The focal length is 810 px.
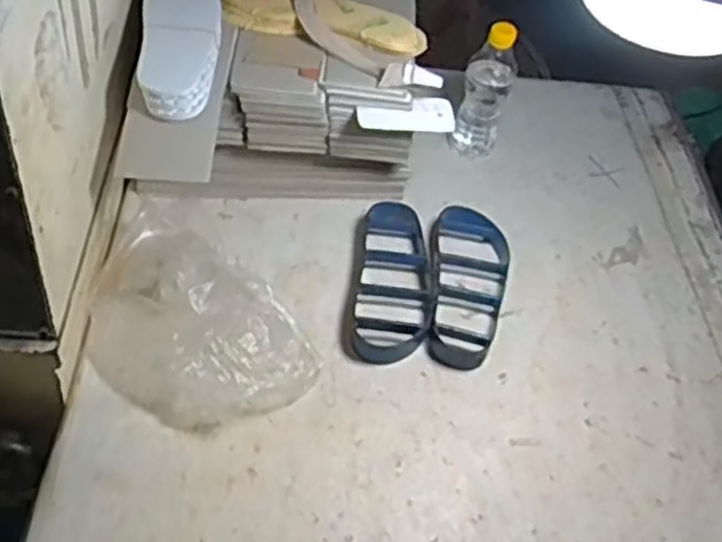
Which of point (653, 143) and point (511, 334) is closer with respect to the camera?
point (511, 334)

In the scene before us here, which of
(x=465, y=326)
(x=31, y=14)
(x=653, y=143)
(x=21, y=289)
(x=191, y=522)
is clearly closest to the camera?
(x=31, y=14)

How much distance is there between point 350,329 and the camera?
2.808 feet

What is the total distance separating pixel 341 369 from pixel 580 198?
0.42 metres

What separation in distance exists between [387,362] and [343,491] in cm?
14.4

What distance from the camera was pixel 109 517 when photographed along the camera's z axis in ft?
2.31

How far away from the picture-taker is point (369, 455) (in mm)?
778

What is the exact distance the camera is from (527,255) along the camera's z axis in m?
0.95

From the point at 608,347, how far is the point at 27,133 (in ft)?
2.08

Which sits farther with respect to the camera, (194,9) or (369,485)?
(194,9)

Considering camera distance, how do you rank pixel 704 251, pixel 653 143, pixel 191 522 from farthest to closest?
pixel 653 143 > pixel 704 251 > pixel 191 522

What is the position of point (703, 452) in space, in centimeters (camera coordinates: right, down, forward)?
(33.0, 17.3, 83.1)

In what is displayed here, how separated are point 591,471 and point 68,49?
60.7 cm

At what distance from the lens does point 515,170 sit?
3.519ft

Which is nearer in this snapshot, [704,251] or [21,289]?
[21,289]

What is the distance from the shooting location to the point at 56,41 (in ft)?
1.98

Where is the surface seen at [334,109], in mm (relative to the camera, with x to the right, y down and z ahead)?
(-29, -176, 867)

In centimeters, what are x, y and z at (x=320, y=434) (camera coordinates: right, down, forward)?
(-4.0, 15.2, 78.3)

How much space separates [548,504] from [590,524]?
3.9cm

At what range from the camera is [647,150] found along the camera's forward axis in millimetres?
1119

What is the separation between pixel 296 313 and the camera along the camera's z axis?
0.87 m

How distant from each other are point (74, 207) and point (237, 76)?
0.24 metres

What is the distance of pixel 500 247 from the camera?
948 mm
